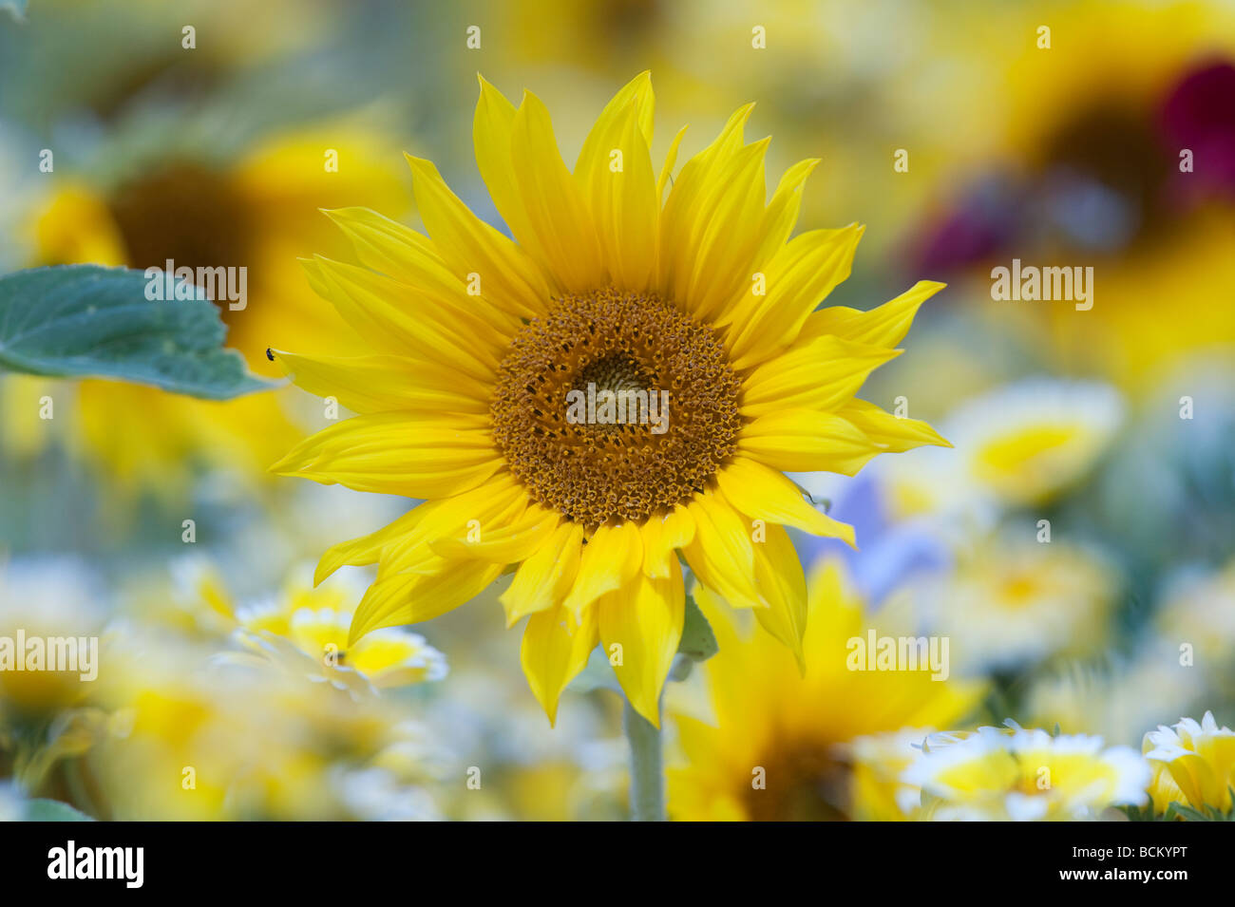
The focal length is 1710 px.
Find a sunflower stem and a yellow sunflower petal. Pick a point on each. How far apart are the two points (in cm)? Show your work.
Sunflower stem: at (645, 766), depth: about 39.0 cm
Yellow sunflower petal: at (394, 457), depth: about 37.5 cm
Difference across the image: about 9.0 cm
Depth difference = 39.0 - 37.5 = 1.5 cm
Total distance = sqrt(difference across the image^2 + depth difference^2) = sqrt(9.0^2 + 1.5^2) = 9.1 cm
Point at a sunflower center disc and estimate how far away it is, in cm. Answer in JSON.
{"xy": [616, 407], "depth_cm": 37.8}
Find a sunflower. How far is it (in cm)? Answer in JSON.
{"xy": [606, 345], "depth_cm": 38.2}
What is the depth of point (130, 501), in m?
0.488
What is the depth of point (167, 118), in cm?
47.8
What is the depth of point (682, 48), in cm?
46.9
